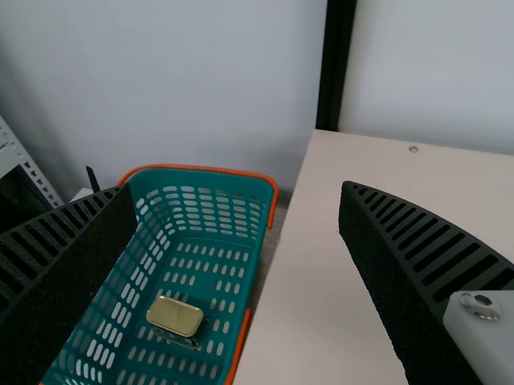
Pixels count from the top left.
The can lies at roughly 0.502 meters from the camera.
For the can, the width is 0.063 meters.
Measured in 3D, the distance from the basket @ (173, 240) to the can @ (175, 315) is 0.192 meters.
